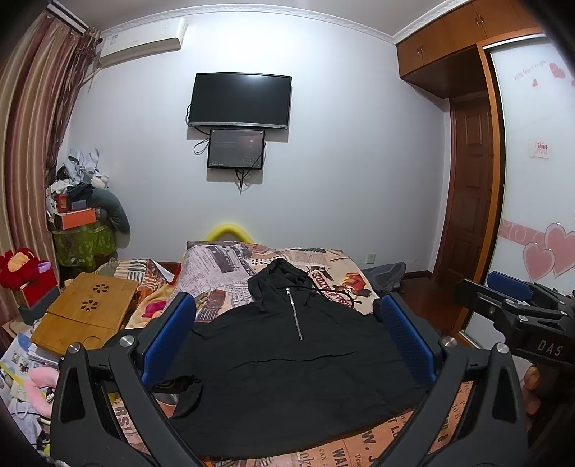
Depth estimate for pixel x=461, y=151, please. About 1.58 m.
is the camera less than 0.4 m away from the bed located at x=222, y=265
Yes or no? No.
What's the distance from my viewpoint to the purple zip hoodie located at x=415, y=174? I can't tell, because I don't see any purple zip hoodie.
Give the depth of pixel x=322, y=80 relative to the camera. About 1.46 m.
